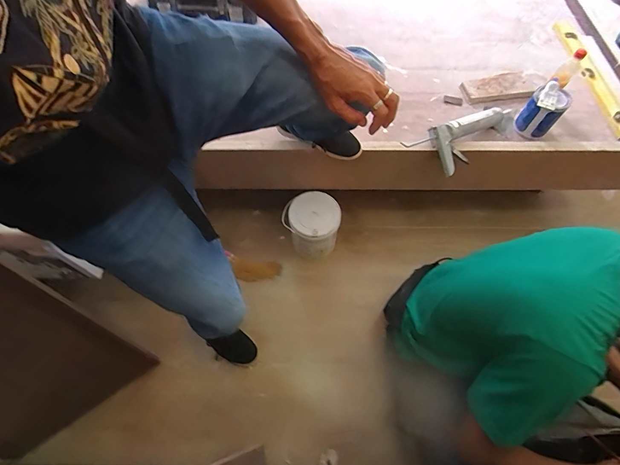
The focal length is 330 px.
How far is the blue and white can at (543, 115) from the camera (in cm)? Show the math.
Endpoints: (562, 88), (520, 135)
Physical size: about 19.4 cm
Size in the image = sqrt((562 - 520)^2 + (135 - 88)^2) = 63 px
Distance from the camera = focal length * physical size / size in the image = 330 * 19.4 / 63 = 101.6 cm
